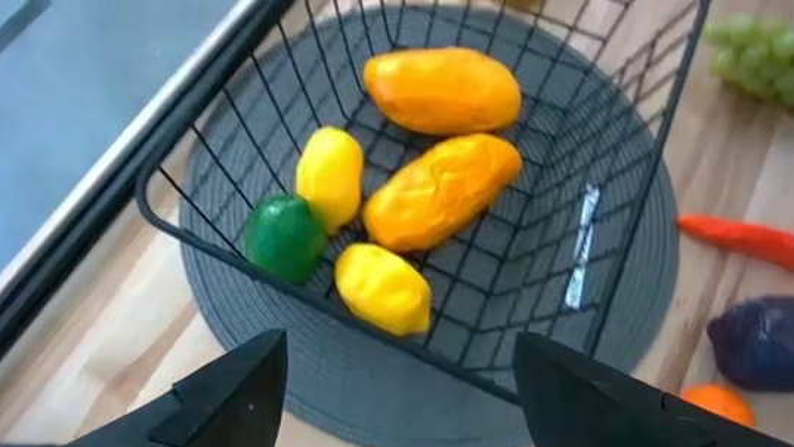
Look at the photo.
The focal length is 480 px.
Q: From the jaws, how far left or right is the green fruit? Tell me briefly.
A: 60mm left, roughly.
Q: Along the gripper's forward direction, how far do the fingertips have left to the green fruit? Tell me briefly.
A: 181mm.
